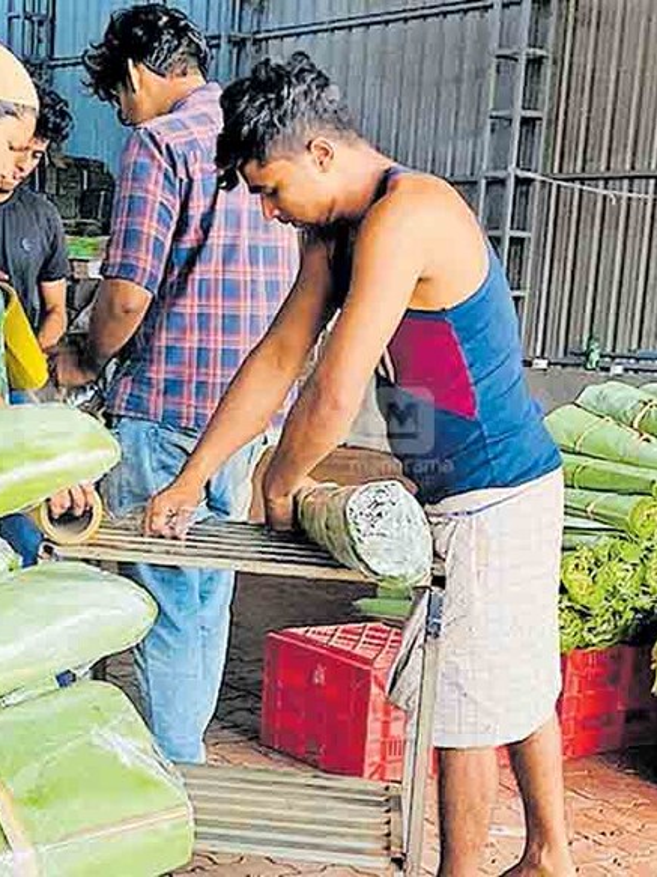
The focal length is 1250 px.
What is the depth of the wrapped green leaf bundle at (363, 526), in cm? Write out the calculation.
Endpoints: (296, 525), (429, 525)
Physical size ≈ 19.3 cm
Apparent size = 429 − 296 = 133 px
Depth = focal length × physical size ÷ apparent size = 1250 × 19.3 ÷ 133 = 181.4 cm
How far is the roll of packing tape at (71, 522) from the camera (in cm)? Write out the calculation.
Endpoints: (29, 515), (104, 512)
Physical size ≈ 11.6 cm
Apparent size = √((104 − 29)² + (515 − 512)²) = 75 px
Depth = focal length × physical size ÷ apparent size = 1250 × 11.6 ÷ 75 = 193.3 cm
